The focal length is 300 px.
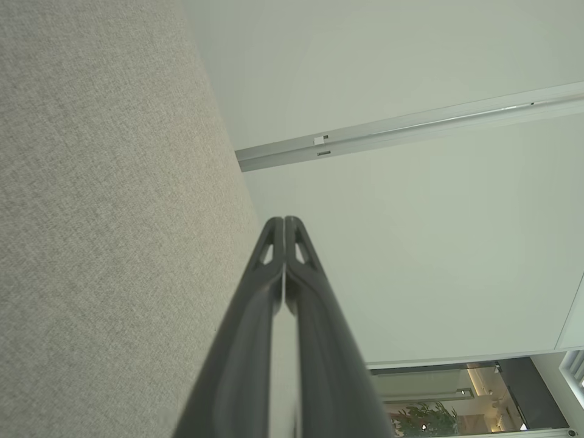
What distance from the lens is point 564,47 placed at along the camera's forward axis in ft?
1.896

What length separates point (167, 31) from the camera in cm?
27.5

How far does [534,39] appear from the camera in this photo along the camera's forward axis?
0.578 metres

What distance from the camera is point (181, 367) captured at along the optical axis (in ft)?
0.776

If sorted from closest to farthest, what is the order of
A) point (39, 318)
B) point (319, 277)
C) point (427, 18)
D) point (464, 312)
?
1. point (319, 277)
2. point (39, 318)
3. point (427, 18)
4. point (464, 312)

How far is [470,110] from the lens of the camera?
0.665 m

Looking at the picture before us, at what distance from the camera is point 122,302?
18.6 centimetres

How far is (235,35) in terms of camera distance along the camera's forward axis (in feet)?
2.068

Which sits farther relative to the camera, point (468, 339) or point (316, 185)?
point (468, 339)

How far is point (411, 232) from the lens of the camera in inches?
34.36

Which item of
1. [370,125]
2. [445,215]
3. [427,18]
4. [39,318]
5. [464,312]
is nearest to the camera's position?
[39,318]

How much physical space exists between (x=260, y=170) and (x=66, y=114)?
0.674m

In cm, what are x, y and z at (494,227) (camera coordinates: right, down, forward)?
(55.0, 2.2, 82.7)

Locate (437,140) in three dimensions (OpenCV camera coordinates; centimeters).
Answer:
(34.8, -18.8, 72.0)

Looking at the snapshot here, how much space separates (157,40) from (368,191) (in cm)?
66.2

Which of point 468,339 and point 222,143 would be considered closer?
point 222,143

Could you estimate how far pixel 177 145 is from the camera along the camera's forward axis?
10.45 inches

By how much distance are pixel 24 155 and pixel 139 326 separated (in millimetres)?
127

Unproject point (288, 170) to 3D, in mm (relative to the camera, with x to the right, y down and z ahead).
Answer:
(-9, -136, 816)

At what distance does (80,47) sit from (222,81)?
0.563m

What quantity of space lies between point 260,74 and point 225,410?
2.379 ft

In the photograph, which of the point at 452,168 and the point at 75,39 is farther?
the point at 452,168

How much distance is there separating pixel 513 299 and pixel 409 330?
0.343 metres
